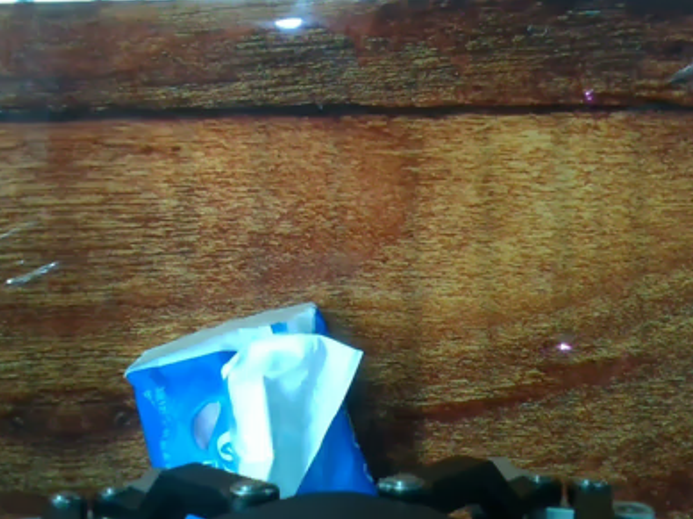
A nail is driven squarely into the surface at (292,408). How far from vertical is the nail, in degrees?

23

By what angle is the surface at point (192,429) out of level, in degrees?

24

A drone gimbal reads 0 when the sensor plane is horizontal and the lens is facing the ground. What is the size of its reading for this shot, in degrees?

2

